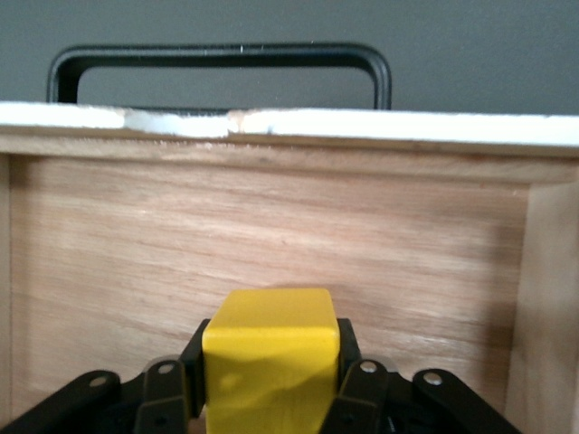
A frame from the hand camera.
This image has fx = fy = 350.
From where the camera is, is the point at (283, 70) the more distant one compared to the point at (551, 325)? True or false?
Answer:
True.
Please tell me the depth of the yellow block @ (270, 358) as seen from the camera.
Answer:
~12.5 cm.
